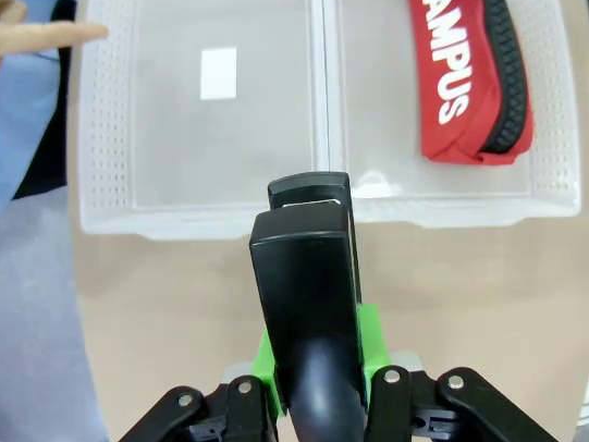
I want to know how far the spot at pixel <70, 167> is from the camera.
Approximately 15.2 in.
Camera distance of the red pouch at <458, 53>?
Approximately 11.4 in.
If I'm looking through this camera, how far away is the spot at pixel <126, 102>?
Approximately 14.3 in.
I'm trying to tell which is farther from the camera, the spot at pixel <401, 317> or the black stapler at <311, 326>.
The spot at pixel <401, 317>.
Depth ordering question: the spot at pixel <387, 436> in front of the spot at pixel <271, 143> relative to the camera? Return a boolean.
True
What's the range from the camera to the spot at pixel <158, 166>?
Approximately 14.7 in.
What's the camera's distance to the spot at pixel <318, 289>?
Approximately 4.3 in.
